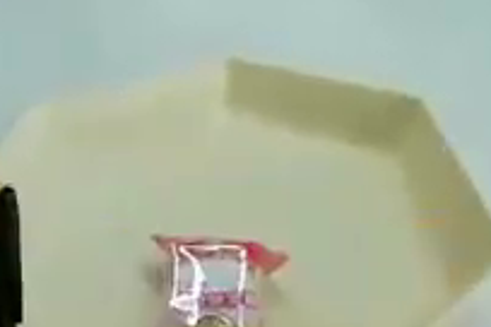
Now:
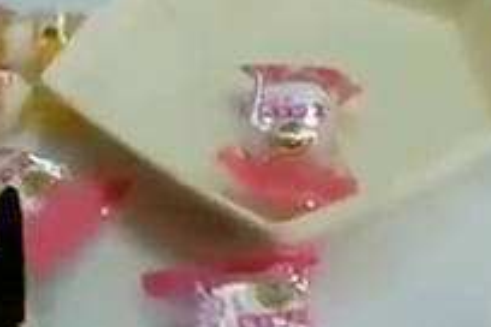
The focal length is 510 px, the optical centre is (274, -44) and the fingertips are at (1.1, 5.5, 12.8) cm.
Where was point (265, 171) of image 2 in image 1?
out of view
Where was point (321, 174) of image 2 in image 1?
out of view
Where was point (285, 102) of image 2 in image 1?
[202, 289]
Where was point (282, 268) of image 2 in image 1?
out of view
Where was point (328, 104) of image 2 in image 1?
[252, 288]
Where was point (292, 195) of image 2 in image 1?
out of view
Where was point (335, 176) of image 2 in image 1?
out of view
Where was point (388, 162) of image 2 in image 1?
out of view
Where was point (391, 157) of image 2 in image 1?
out of view
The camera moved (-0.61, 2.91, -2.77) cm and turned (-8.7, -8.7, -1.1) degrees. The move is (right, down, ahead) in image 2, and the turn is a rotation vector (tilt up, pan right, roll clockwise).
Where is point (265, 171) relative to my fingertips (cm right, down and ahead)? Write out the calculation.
Same point in image 1: out of view, so can't triangulate
Depth ~ 15.2 cm
Right of the camera ~ -0.3 cm
Down from the camera ~ 6.9 cm
Offset = (right, down, depth) - fingertips = (-0.3, 6.9, 15.2) - (1.1, 5.5, 12.8) = (-1.4, 1.4, 2.4) cm
If I closed now, would that point be between the fingertips? no
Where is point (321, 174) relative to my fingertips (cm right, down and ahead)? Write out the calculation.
Same point in image 1: out of view, so can't triangulate
Depth ~ 15.0 cm
Right of the camera ~ 1.5 cm
Down from the camera ~ 6.9 cm
Offset = (right, down, depth) - fingertips = (1.5, 6.9, 15.0) - (1.1, 5.5, 12.8) = (0.4, 1.4, 2.2) cm
If I closed now, would that point be between the fingertips? no
